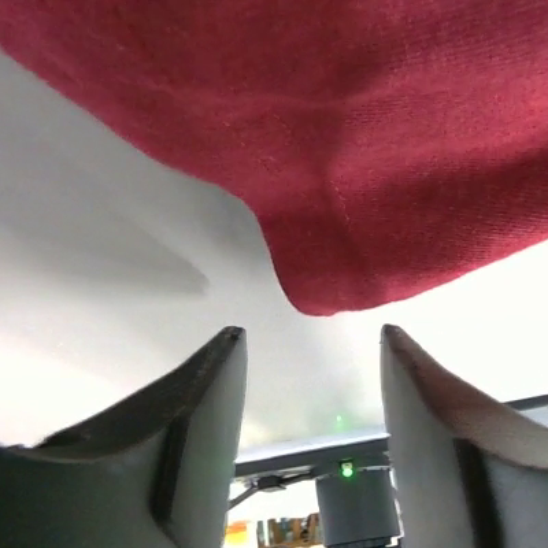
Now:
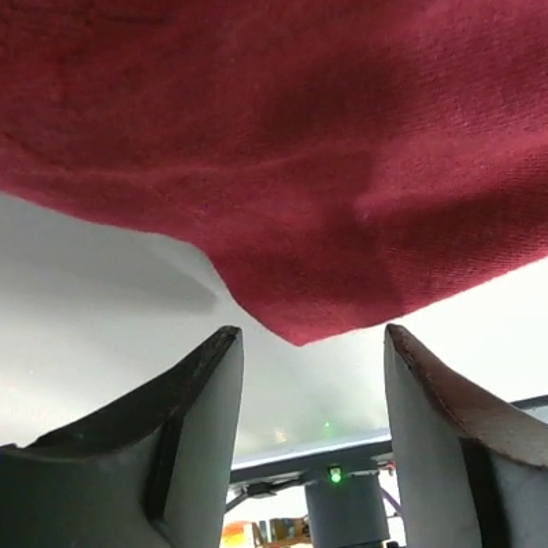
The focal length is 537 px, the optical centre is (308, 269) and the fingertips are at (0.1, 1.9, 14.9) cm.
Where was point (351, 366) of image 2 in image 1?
[372, 352]
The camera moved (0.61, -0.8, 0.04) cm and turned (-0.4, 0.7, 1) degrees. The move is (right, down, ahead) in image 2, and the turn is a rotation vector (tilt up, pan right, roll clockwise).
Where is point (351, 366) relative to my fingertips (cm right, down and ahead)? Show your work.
Match in image 1: (372, 352)
Lens distortion: small
Without the rotation = (372, 352) rotated by (0.4, -0.7, -1) degrees = (367, 347)
Parallax in y = 347 − 366 = -19 px
Pixels from centre = 347 − 269 = 78 px
Depth = (focal length × move down − pixels from centre × move ahead) / parallax = (537 × (-0.8) − 78 × 0.04) / (-19) = (-429.6 − 3.12) / (-19) = -432.72 / (-19) = 22.8 cm
Right of the camera = (x − centre x) × depth / focal length = (351 − 308) × 22.8 / 537 = 1.8 cm
Down from the camera = (y − centre y) × depth / focal length = (366 − 269) × 22.8 / 537 = 4.1 cm
Offset = (right, down, depth) − fingertips = (1.8, 4.1, 22.8) − (0.1, 1.9, 14.9) = (1.7, 2.2, 7.9) cm
Between the fingers? no
